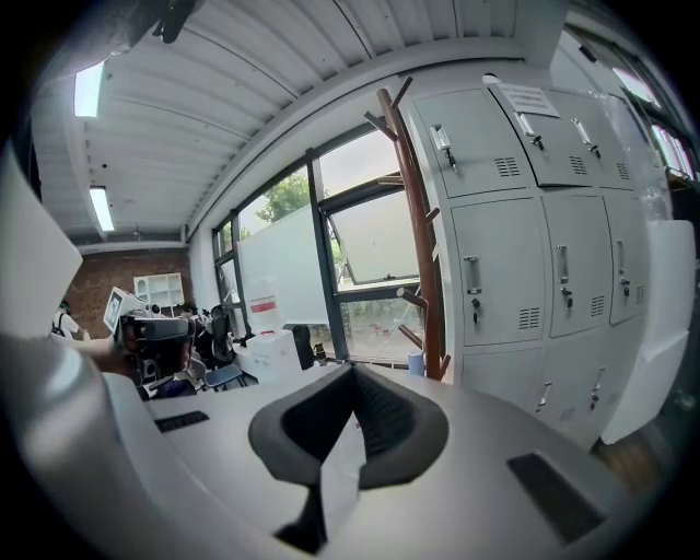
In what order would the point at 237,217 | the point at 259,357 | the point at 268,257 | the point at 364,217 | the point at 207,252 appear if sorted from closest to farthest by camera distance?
the point at 259,357 → the point at 364,217 → the point at 268,257 → the point at 237,217 → the point at 207,252

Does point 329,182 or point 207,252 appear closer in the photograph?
point 329,182

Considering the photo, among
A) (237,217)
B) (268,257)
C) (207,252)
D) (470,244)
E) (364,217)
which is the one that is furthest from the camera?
(207,252)

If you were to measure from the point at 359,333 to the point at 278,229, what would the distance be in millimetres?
1533

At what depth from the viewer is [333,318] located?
5.249 feet

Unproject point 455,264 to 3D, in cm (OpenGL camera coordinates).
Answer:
(30.6, 5.3, -44.7)

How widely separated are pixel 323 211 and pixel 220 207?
2.037 metres

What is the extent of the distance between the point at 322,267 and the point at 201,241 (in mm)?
2969

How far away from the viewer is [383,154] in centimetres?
128.8

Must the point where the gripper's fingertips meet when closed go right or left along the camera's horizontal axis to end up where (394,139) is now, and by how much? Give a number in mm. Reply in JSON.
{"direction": "right", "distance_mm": 105}

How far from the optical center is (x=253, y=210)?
7.126 ft

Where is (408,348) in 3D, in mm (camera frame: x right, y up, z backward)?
(520, -623, -1445)

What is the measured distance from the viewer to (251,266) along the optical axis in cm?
222.3

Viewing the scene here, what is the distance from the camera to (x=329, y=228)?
1.592 meters

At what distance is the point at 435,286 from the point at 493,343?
34.0cm

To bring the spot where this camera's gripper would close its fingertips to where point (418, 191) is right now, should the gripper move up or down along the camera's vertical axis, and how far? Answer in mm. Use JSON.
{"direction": "up", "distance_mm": 249}

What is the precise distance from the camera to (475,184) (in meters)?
0.390

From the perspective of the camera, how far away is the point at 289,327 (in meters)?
1.962

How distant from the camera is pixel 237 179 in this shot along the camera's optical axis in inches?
67.72

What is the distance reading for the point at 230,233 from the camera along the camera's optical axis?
8.476 feet

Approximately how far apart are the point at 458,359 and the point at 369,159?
1.690 meters

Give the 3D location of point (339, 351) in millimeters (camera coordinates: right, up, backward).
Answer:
(-135, -715, -1616)

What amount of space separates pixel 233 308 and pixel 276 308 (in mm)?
2334

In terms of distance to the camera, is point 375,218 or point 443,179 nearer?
point 443,179

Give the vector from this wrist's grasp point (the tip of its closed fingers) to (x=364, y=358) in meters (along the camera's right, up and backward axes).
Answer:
(0.129, -0.730, -1.498)

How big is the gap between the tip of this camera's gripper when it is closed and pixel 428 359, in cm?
31.3

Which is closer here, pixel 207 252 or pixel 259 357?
pixel 259 357
